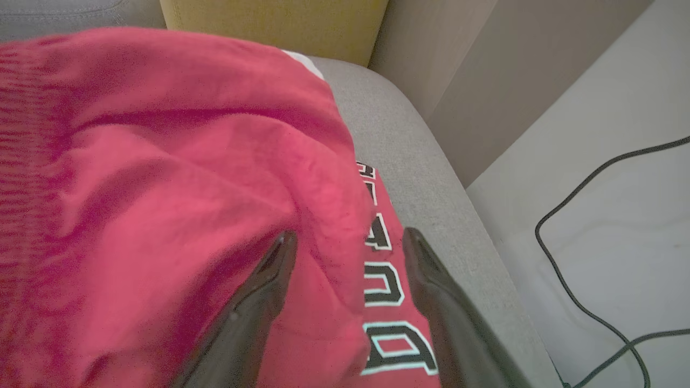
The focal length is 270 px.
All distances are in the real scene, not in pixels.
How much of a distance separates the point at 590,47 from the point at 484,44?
0.558 ft

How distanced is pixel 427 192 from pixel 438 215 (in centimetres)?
2.5

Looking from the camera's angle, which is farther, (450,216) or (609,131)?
(609,131)

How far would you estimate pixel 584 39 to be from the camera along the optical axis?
12.17 inches

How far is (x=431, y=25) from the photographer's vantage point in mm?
322

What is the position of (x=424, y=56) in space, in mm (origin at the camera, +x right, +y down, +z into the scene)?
(103, -207, 343)

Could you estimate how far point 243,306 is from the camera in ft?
0.24

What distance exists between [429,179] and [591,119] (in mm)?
305

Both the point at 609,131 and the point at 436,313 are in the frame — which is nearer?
the point at 436,313

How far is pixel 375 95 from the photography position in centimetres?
30.3

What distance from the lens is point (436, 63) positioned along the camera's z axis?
1.071 ft

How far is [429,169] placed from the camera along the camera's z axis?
0.25 meters

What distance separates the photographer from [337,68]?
0.32 meters

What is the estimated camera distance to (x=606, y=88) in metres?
0.34

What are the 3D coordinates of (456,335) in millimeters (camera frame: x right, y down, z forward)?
(27, 29, 64)

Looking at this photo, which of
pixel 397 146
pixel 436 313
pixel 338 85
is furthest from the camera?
pixel 338 85

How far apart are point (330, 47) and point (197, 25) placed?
0.578 feet

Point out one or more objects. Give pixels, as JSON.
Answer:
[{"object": "garment", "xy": [161, 188]}, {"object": "black cable", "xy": [556, 208]}]
